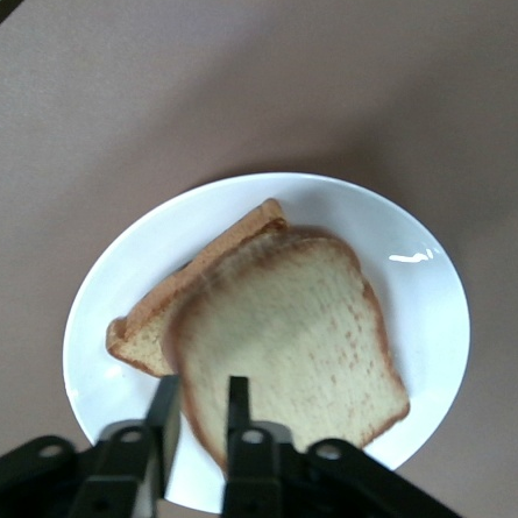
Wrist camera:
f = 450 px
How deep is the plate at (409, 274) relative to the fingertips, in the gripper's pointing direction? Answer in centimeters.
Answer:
8.1 cm
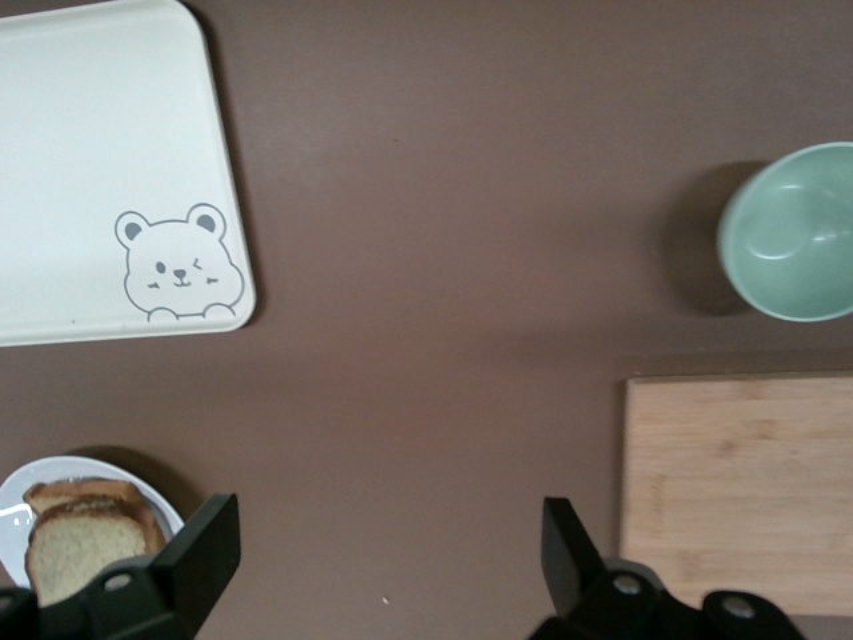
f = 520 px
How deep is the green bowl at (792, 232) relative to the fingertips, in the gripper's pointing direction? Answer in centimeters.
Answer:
22.9 cm
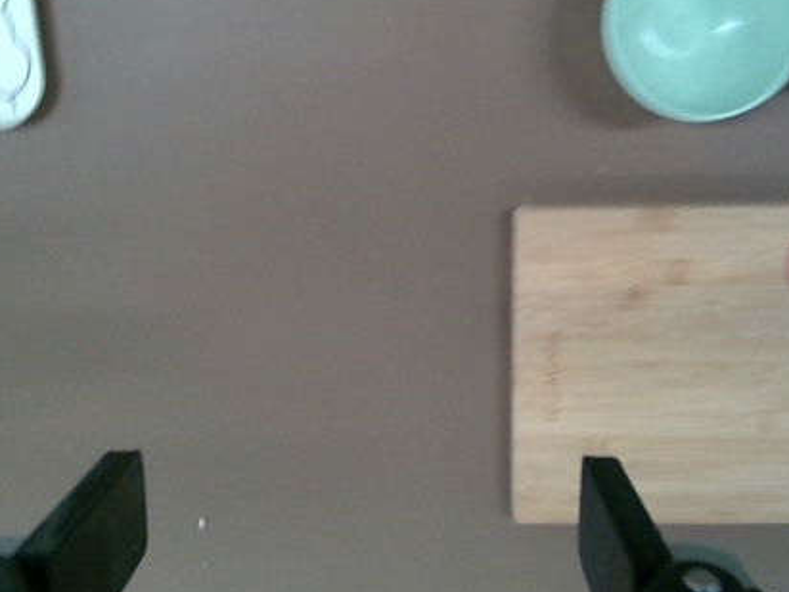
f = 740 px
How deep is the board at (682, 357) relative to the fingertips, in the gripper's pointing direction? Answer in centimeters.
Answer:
34.3 cm
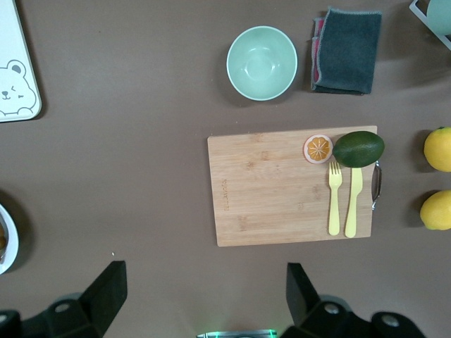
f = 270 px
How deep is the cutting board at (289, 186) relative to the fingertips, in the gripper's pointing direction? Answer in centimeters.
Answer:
39.1 cm
